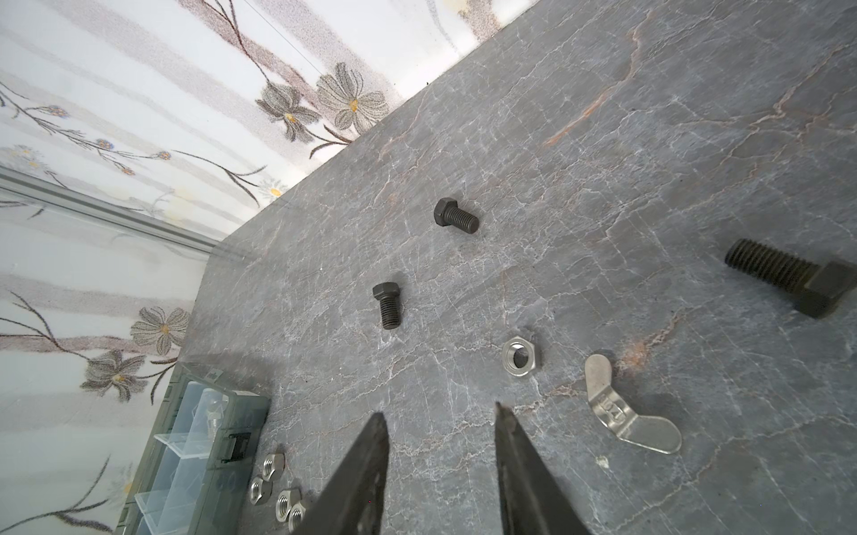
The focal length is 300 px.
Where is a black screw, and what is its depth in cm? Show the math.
Pixel: (450, 214)
Edges: (434, 209), (479, 221)
Size in the image = √((479 - 434)² + (221 - 209)²) = 47 px
Actual size ≈ 4.2 cm
Depth = focal length · actual size / size in the image = 300 · 4.2 / 47 = 26.8 cm
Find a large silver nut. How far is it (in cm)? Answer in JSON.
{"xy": [519, 350], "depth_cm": 21.5}
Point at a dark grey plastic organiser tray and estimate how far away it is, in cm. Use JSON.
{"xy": [192, 478], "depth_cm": 36.4}
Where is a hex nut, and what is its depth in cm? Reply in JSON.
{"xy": [275, 459], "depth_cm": 32.8}
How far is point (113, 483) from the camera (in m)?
0.577
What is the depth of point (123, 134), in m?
0.511
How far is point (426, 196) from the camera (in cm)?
33.2
